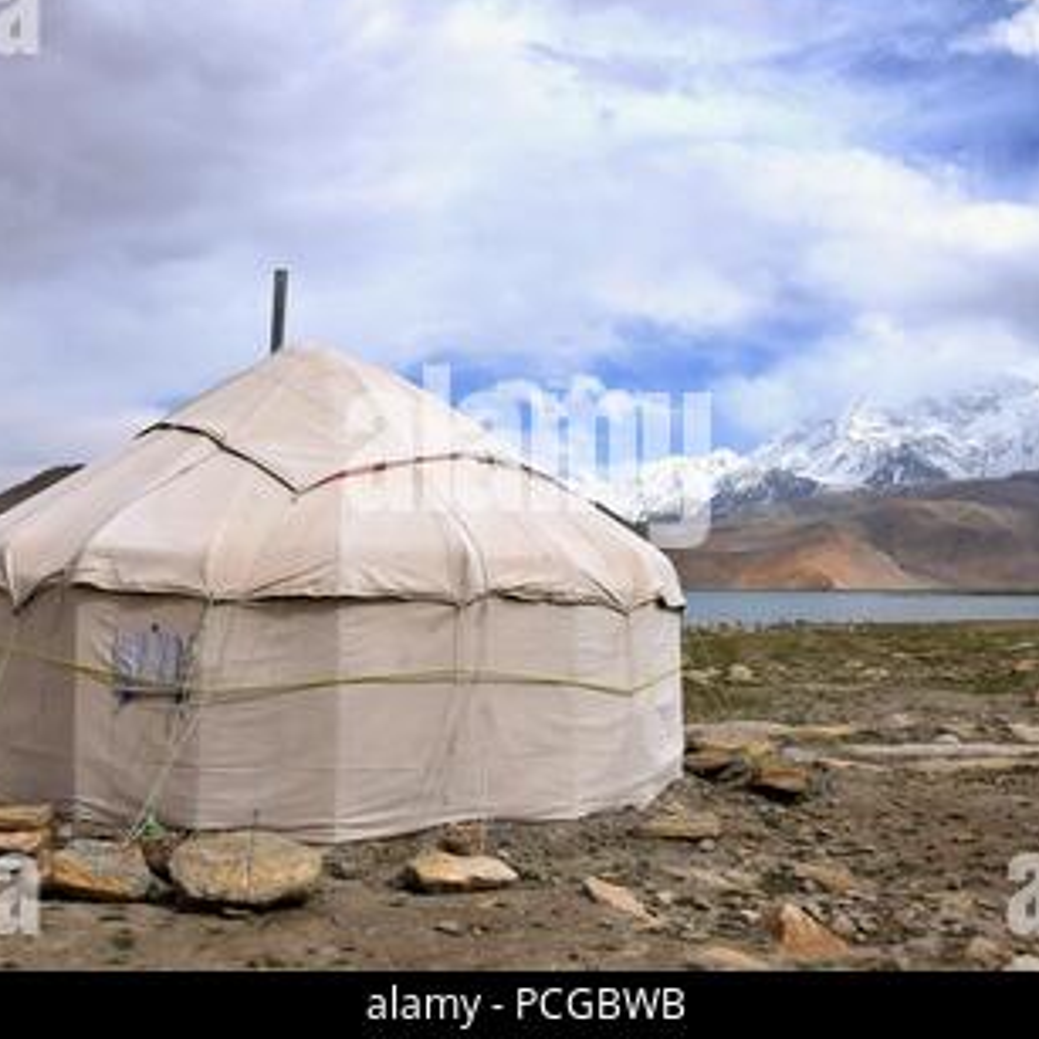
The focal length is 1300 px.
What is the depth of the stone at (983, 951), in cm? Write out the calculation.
Edge pixels: (962, 952), (1010, 952)
Actual size ≈ 23.1 cm
Apparent size = 1010 − 962 = 48 px
Distance = focal length × actual size ÷ apparent size = 1300 × 23.1 ÷ 48 = 625.6 cm
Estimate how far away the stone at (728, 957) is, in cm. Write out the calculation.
Edge pixels: (687, 961), (768, 963)
Actual size ≈ 37.5 cm
Apparent size = √((768 − 687)² + (963 − 961)²) = 81 px
Distance = focal length × actual size ÷ apparent size = 1300 × 37.5 ÷ 81 = 601.9 cm
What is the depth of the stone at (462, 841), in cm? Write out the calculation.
Edge pixels: (438, 839), (487, 839)
Actual size ≈ 29.2 cm
Apparent size = 487 − 438 = 49 px
Distance = focal length × actual size ÷ apparent size = 1300 × 29.2 ÷ 49 = 774.7 cm
